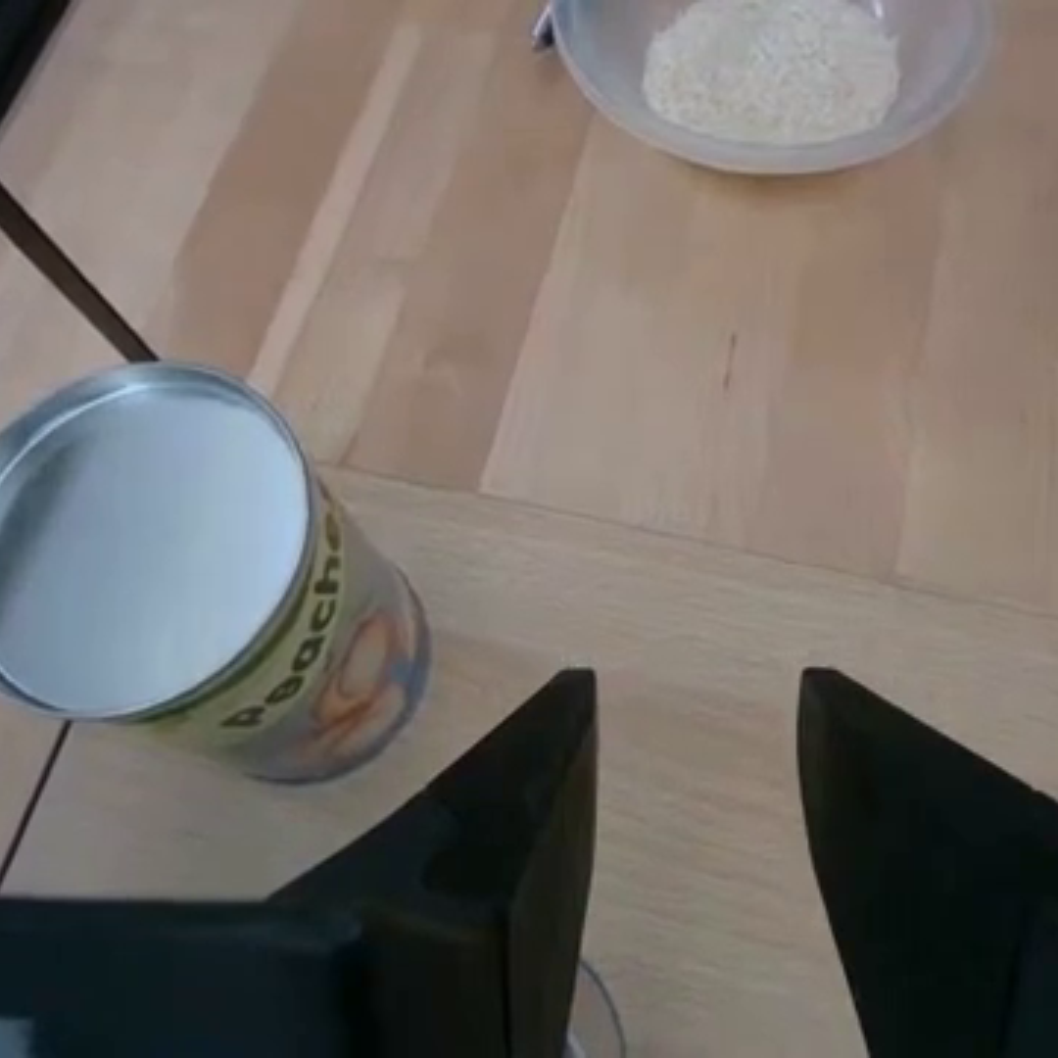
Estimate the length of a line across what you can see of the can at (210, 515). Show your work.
True size ≈ 6.5 cm
Edges: (148, 729), (247, 388)
Size in the image = √((247 - 148)² + (729 - 388)²) = 355 px
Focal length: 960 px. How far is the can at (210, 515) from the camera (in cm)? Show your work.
Depth = focal length × true size / size in the image = 960 × 6.5 / 355 = 17.6 cm
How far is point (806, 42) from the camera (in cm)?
37.2
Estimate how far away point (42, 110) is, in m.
0.396
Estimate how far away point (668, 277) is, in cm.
35.3
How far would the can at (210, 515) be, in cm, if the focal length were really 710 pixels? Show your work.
Depth = focal length × true size / size in the image = 710 × 6.5 / 355 = 13.0 cm
